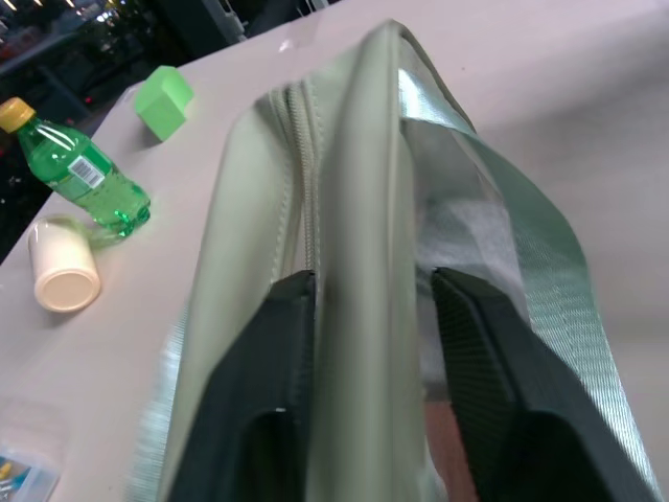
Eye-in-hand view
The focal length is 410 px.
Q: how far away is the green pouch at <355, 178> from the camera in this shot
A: 0.099 metres
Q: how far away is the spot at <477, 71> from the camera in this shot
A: 0.363 metres
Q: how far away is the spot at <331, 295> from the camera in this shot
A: 0.091 metres
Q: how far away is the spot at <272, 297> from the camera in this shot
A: 0.079 metres
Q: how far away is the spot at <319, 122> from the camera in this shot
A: 0.125 metres
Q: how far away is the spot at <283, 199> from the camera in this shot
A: 0.134 metres
